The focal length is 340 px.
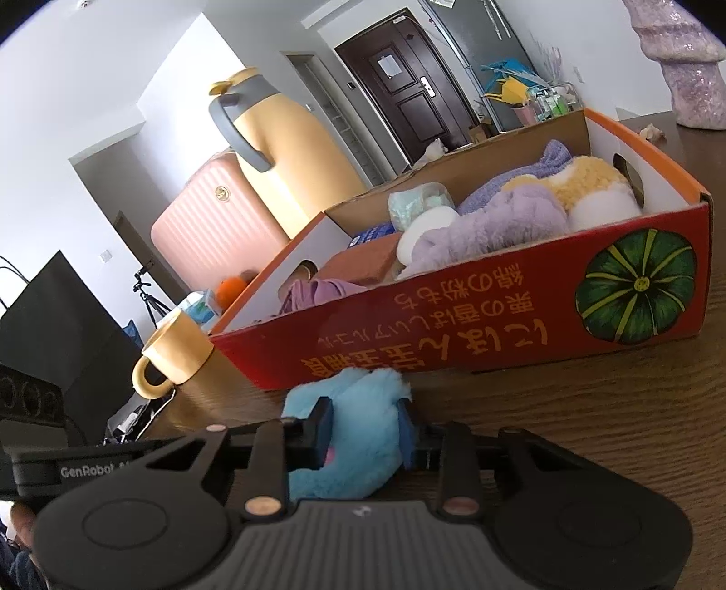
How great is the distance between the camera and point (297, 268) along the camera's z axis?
347mm

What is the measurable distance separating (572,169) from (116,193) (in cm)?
489.4

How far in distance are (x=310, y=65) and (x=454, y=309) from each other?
4293 millimetres

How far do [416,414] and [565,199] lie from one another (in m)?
0.146

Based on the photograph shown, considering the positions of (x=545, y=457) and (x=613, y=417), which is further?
(x=613, y=417)

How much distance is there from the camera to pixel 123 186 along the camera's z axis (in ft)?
10.539

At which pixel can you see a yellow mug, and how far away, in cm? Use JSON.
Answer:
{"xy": [173, 354], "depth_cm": 43.0}

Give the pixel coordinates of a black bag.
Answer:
(55, 327)

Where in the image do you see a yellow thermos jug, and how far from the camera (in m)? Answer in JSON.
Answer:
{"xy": [282, 150], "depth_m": 0.387}

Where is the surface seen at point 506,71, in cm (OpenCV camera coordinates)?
(98.2, -175.5, 167.9)

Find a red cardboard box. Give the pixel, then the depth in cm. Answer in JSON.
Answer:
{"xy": [477, 336], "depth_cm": 15.4}

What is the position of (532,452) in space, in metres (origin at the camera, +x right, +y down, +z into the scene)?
(0.049, 0.037, 0.085)

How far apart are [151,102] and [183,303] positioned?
3.436 metres

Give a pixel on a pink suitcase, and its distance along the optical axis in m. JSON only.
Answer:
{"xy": [213, 227], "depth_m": 0.548}

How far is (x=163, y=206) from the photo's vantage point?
3274 millimetres

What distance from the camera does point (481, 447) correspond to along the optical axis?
0.093 metres

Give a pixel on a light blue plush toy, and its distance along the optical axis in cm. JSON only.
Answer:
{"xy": [359, 422], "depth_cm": 14.3}

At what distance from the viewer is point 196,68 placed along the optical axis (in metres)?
2.075

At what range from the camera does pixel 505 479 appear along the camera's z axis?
79 mm

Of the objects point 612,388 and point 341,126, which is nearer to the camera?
point 612,388

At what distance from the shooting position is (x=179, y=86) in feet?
7.276

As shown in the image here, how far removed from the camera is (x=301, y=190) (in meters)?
0.417

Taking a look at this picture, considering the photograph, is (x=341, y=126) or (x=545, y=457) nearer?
(x=545, y=457)
